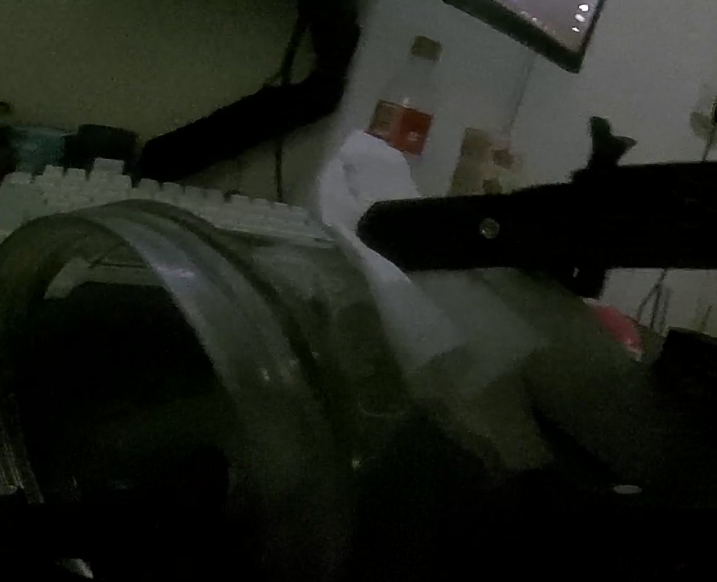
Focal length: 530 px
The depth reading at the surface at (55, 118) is 49.0 centimetres.
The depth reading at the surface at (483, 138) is 59.8 centimetres.
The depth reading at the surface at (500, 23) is 41.5 centimetres.
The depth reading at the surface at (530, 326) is 13.4 centimetres.
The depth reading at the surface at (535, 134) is 78.5 centimetres.
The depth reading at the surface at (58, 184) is 33.4 centimetres.
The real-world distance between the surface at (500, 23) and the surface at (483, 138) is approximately 19.3 centimetres.
